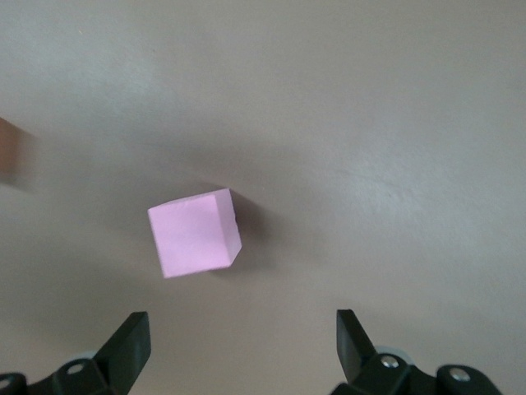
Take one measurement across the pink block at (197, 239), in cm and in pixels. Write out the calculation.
True span ≈ 6.2 cm
Edge pixels: (188, 198), (204, 270)
Span in pixels = sqrt((204 - 188)^2 + (270 - 198)^2) = 74 px
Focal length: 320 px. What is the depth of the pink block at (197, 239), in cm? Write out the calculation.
Distance from the camera = focal length * true span / span in pixels = 320 * 6.2 / 74 = 26.8 cm
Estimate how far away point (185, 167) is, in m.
0.323
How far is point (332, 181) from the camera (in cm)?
30.7
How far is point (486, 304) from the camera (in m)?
0.303
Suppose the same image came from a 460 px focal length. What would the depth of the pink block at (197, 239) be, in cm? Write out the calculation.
Distance from the camera = focal length * true span / span in pixels = 460 * 6.2 / 74 = 38.5 cm
